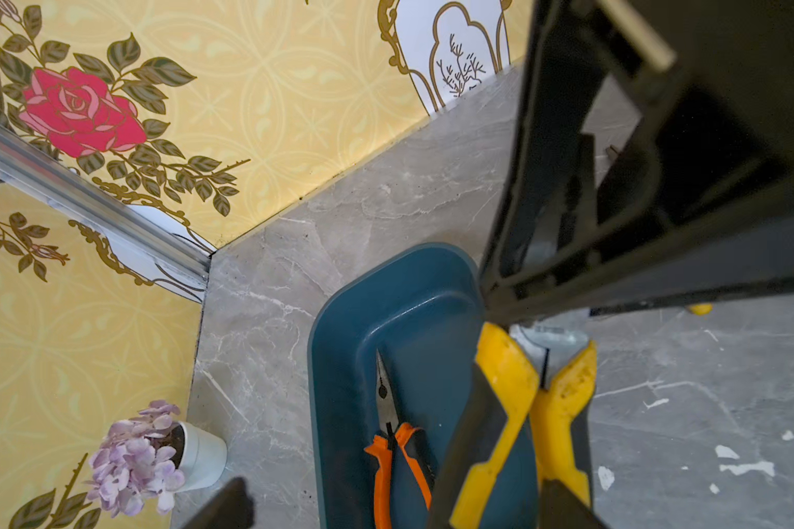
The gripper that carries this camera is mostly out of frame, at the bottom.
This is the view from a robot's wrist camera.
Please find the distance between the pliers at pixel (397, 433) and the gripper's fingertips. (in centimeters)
20.0cm
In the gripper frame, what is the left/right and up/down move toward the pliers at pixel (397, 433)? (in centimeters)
right: 0.7cm / down: 13.4cm
